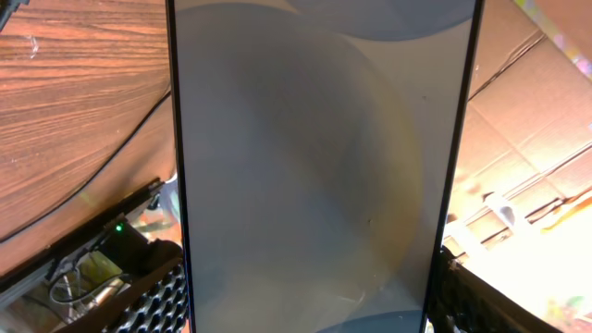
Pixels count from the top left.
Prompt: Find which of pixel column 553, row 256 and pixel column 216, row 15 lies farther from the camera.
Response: pixel column 553, row 256

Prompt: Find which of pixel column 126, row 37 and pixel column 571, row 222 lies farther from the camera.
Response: pixel column 571, row 222

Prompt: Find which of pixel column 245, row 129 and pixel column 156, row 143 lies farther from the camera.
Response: pixel column 156, row 143

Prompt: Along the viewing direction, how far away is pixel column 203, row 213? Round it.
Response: 8 centimetres

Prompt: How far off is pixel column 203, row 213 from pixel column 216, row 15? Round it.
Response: 5 centimetres

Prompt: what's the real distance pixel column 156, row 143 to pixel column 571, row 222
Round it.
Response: 105 centimetres

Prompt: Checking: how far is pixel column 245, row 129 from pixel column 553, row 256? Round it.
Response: 112 centimetres

